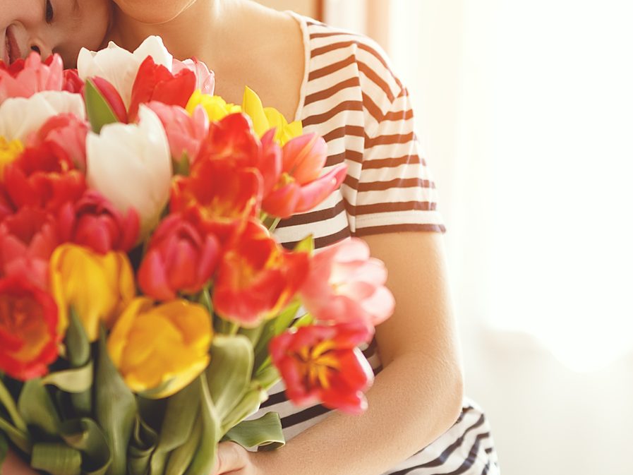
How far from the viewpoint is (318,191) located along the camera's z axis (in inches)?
35.7

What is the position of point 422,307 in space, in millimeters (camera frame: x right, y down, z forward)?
(107, 70, 1336)

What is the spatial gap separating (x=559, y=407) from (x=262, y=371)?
2.03 metres

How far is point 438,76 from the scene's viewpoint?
2.82 metres

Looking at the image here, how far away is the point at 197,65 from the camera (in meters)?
1.01

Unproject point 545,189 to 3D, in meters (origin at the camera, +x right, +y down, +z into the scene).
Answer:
(0.48, -0.10, 2.81)

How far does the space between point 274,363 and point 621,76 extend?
6.67ft

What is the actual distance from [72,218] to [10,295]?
6 centimetres

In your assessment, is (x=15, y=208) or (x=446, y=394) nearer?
(x=15, y=208)

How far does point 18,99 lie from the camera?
92 cm

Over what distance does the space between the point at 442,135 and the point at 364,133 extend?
56.7 inches

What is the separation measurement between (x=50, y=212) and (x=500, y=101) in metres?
2.08

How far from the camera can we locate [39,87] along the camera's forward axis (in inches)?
37.8

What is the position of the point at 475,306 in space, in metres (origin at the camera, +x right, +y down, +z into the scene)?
(0.34, 0.15, 2.85)

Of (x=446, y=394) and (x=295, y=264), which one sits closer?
(x=295, y=264)

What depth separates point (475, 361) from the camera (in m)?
2.87

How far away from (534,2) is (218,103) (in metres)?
1.93

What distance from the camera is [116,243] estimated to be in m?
0.81

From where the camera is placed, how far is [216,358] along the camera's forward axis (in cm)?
87

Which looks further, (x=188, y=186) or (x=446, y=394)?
(x=446, y=394)

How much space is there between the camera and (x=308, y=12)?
2.19 m
